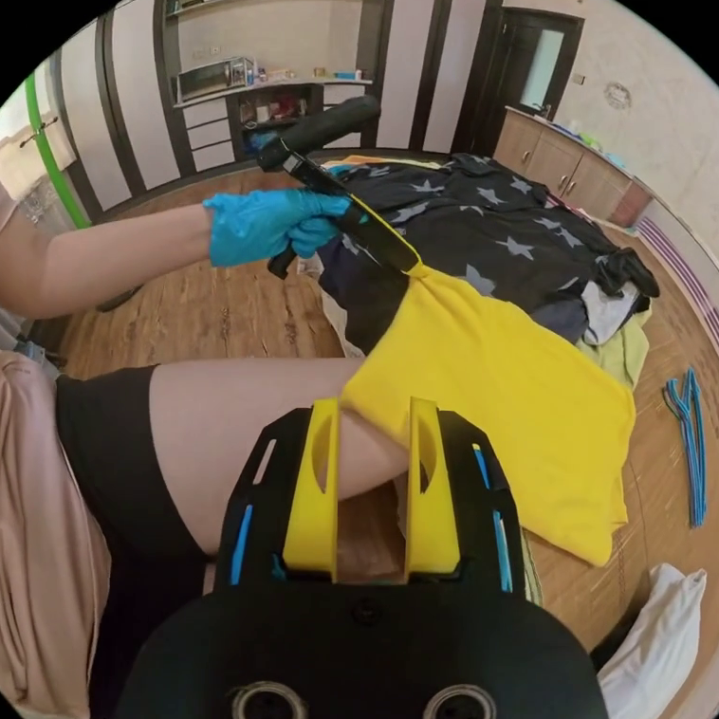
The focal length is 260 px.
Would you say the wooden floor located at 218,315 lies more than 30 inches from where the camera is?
Yes.
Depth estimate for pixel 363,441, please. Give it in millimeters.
191 millimeters.
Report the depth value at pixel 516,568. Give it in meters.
0.046 meters.
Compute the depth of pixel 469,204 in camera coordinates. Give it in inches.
16.7 inches.
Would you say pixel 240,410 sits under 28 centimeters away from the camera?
Yes.
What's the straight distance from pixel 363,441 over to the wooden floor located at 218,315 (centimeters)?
109.0 centimeters.
